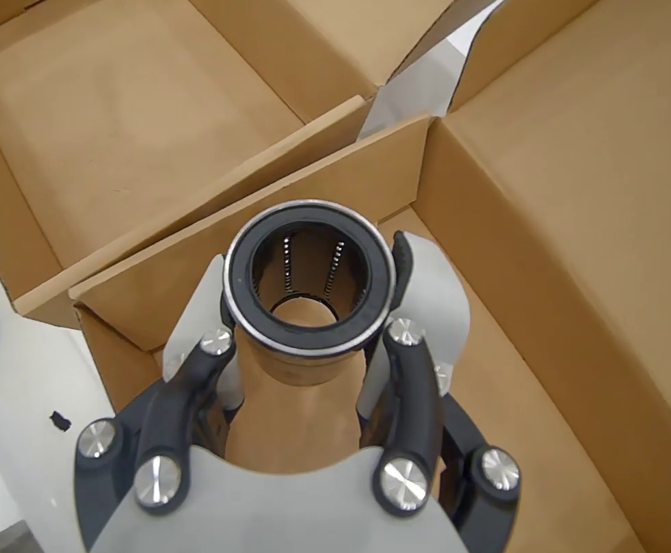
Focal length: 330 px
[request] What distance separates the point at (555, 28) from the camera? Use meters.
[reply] 0.148 m
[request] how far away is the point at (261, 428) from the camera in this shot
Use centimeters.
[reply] 19.1 cm
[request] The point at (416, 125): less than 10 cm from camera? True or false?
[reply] False
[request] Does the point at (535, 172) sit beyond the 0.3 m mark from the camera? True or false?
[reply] False
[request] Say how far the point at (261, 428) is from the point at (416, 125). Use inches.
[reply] 7.6 in
